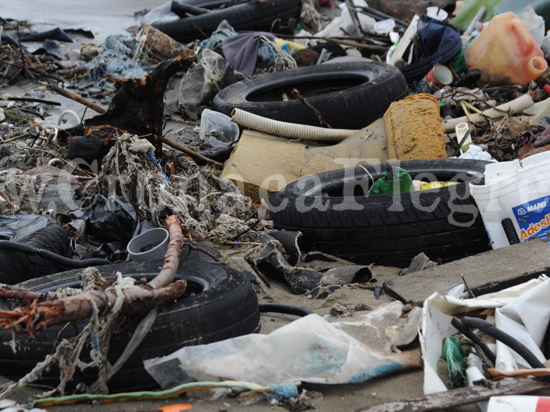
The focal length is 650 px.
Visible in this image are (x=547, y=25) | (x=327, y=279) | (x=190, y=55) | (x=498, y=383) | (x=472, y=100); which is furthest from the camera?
(x=547, y=25)

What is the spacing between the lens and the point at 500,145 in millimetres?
4759

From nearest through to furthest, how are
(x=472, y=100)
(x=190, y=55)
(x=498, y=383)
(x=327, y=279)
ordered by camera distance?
(x=498, y=383) < (x=327, y=279) < (x=190, y=55) < (x=472, y=100)

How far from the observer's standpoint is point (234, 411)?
81.8 inches

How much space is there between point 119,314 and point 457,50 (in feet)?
15.3

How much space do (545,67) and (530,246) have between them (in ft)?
11.2

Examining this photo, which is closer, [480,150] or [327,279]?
[327,279]

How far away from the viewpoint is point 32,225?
3.38 m

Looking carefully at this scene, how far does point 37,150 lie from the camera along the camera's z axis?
427 centimetres

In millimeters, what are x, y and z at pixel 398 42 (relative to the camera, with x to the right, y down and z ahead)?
(1255, -1670, 6607)

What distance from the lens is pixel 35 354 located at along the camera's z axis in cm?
226

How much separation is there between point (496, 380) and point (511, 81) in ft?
14.1

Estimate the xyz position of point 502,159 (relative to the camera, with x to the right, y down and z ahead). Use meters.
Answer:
(1.64, -0.34, 4.70)

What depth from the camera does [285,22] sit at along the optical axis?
755 centimetres

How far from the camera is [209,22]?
719cm

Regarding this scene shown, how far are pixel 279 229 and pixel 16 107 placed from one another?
10.2 feet

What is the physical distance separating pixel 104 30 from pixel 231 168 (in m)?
4.98

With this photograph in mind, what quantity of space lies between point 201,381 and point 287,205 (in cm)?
164

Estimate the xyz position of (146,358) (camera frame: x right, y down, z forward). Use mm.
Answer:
(-436, 519, 2220)

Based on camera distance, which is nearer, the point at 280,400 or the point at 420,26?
the point at 280,400

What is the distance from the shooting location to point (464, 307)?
2.43 meters

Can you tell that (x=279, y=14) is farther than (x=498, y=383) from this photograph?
Yes

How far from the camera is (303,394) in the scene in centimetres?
215
